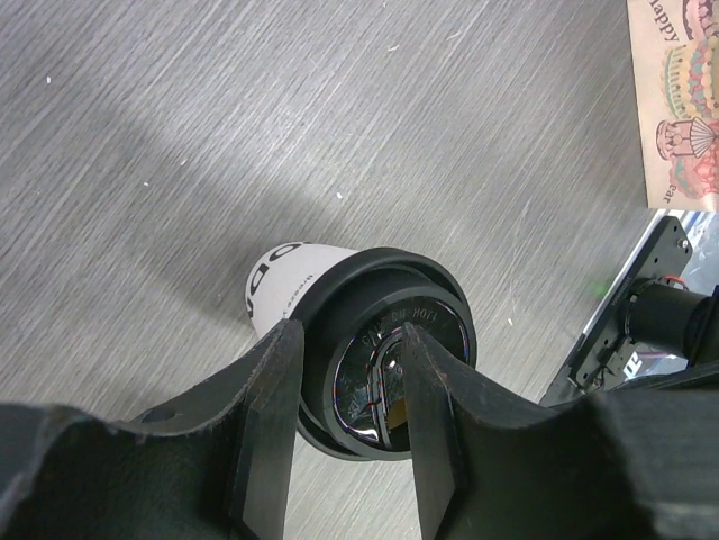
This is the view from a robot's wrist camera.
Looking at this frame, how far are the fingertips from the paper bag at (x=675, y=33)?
Close to 37.5 cm.

